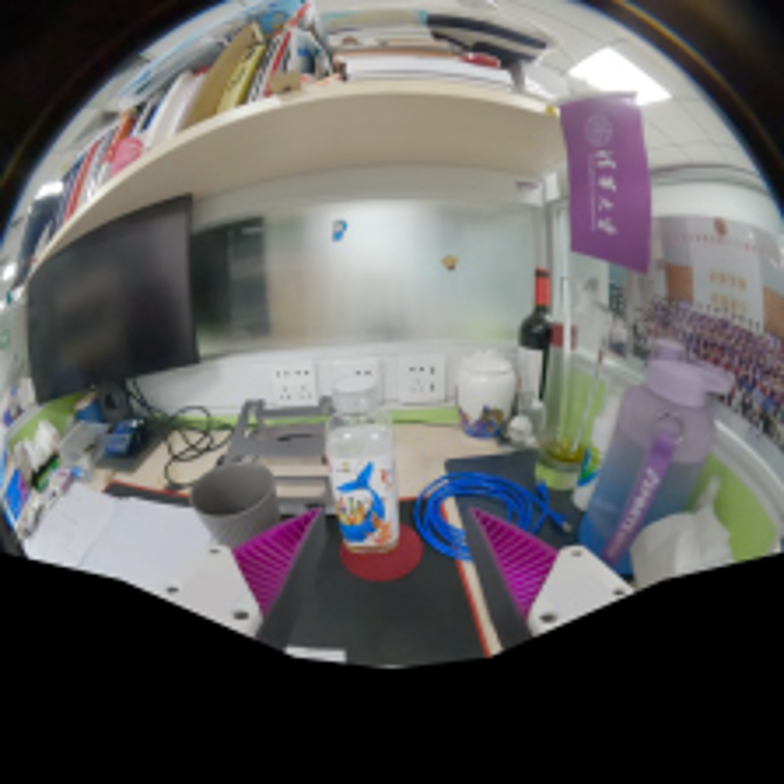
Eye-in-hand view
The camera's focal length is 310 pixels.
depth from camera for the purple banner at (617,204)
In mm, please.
177 mm from the camera.
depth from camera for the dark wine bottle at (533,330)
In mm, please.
462 mm from the camera.
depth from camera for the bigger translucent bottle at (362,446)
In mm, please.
236 mm from the camera.
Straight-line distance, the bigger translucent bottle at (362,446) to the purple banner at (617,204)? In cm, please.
Approximately 31.8 cm.
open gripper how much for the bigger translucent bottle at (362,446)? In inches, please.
About 2.0 in.
